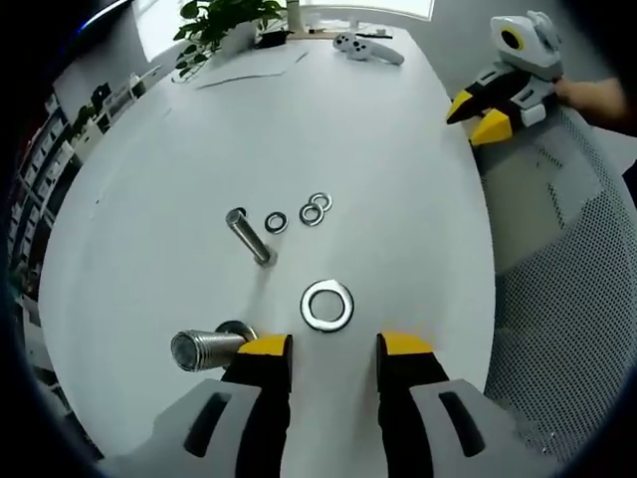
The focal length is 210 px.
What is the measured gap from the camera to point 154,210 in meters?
0.176

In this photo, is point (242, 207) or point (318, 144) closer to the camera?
point (242, 207)

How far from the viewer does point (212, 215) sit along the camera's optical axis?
170mm

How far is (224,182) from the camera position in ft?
0.607

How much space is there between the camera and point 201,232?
16.3cm

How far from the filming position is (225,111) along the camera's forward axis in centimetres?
25.2

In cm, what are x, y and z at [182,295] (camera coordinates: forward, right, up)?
(13.9, -12.3, -4.4)

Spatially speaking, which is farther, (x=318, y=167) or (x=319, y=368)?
(x=318, y=167)

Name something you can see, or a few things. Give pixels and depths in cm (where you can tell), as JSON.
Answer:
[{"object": "mesh chair", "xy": [567, 259]}, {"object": "white table", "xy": [398, 149], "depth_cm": 19.9}, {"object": "large washer", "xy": [327, 305], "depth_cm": 13.8}, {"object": "thick stud", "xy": [204, 349], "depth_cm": 7.0}, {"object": "thinner stud", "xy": [249, 236], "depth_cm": 11.4}]

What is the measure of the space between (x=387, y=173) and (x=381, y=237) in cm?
6.8

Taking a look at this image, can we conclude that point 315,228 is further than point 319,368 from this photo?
Yes

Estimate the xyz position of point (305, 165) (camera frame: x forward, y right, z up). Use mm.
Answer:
(190, -24, 73)

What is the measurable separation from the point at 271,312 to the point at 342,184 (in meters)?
0.120

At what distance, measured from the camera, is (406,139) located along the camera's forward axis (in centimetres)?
20.7

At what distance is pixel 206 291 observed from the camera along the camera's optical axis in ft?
0.464

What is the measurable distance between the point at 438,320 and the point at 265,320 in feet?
0.405

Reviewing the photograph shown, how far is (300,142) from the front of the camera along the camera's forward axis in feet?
0.671

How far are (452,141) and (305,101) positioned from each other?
0.676 feet
